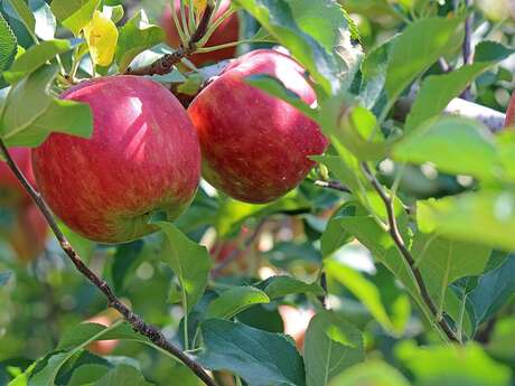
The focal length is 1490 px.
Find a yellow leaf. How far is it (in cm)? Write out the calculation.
Pixel: (101, 39)
Edge pixels: (99, 11), (103, 65)
Size in pixels = √((103 − 99)² + (65 − 11)²) = 54 px
True size ≈ 2.7 cm
Distance from the camera = focal length × true size / size in pixels = 1490 × 2.7 / 54 = 74.5 cm
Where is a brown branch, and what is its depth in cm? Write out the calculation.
Pixel: (404, 250)
Edge pixels: (364, 162), (449, 339)
Size in pixels = √((449 − 364)² + (339 − 162)²) = 196 px
True size ≈ 7.9 cm
Distance from the camera = focal length × true size / size in pixels = 1490 × 7.9 / 196 = 60.1 cm
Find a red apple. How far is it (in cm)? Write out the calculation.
Pixel: (120, 161)
Edge pixels: (71, 226), (171, 94)
Size in pixels = √((171 − 71)² + (226 − 94)²) = 166 px
True size ≈ 7.9 cm
Distance from the camera = focal length × true size / size in pixels = 1490 × 7.9 / 166 = 70.9 cm
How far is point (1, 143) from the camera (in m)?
0.670
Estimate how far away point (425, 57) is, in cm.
56.4
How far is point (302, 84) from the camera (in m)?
0.763
